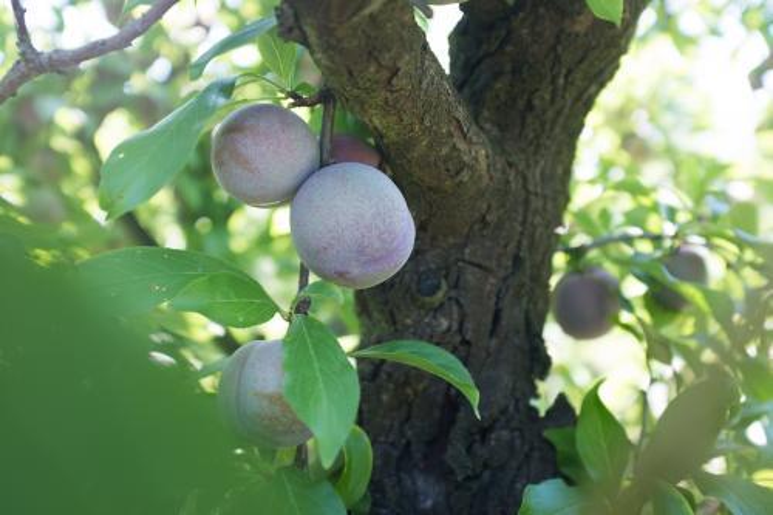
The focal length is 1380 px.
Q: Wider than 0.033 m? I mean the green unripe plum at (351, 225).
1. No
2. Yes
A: 2
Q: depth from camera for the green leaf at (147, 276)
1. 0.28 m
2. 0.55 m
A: 2
